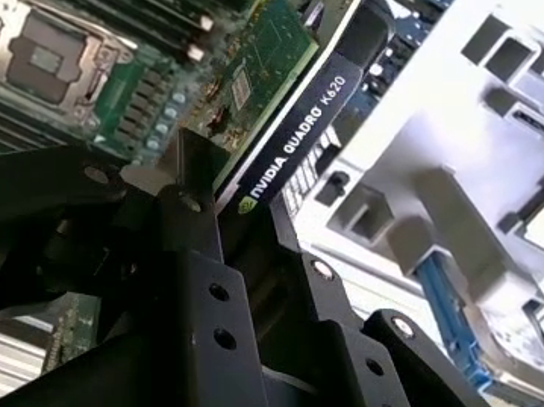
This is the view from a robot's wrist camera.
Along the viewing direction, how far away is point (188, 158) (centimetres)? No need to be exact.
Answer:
around 13 centimetres
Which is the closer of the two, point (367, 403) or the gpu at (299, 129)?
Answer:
point (367, 403)
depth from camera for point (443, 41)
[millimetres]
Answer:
around 259 millimetres
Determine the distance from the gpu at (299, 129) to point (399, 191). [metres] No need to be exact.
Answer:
around 0.38 metres
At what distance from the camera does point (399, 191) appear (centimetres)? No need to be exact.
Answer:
around 49 centimetres
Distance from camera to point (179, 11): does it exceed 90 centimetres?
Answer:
no
